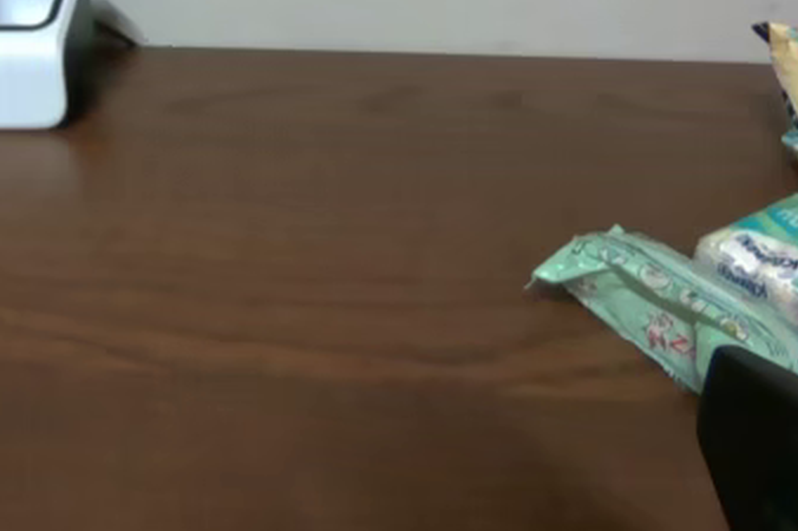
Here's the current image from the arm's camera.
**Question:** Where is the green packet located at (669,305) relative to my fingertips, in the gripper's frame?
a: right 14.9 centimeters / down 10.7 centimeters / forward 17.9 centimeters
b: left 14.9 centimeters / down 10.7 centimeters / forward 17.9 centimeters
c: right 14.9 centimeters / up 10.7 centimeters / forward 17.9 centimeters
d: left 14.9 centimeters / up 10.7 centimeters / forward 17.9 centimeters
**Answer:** a

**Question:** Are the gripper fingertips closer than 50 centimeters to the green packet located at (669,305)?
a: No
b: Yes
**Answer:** b

